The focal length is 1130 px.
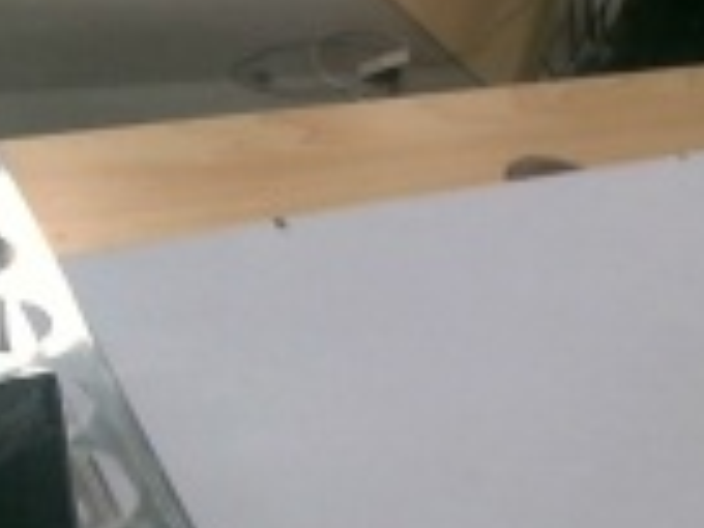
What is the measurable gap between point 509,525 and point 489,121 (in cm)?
27.4

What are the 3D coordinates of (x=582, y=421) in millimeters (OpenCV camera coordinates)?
(72, 49, 341)

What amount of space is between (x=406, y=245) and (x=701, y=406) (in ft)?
0.389

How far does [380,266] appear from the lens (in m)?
0.392

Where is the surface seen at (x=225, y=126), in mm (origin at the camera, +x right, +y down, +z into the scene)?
(-51, -56, 494)

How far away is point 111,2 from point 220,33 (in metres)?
0.201

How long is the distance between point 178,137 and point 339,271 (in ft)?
0.421

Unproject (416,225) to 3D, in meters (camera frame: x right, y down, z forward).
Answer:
(0.025, -0.013, 0.417)

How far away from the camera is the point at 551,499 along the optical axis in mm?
313

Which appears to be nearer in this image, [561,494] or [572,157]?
[561,494]

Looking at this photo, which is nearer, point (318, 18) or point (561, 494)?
point (561, 494)

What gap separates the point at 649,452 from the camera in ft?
1.096

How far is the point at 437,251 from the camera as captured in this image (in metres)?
0.406

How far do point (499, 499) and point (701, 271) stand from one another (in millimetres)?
160

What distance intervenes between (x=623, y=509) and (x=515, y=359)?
0.068 metres

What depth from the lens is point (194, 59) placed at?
1.995 metres

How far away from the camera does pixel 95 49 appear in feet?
6.479

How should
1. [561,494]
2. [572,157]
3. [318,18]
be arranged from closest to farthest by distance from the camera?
[561,494] → [572,157] → [318,18]

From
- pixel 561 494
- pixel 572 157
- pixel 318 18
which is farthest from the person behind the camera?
pixel 318 18

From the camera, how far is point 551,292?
39.6 cm

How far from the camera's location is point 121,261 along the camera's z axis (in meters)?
0.371

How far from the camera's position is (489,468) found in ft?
1.044

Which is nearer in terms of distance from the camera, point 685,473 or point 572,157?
point 685,473
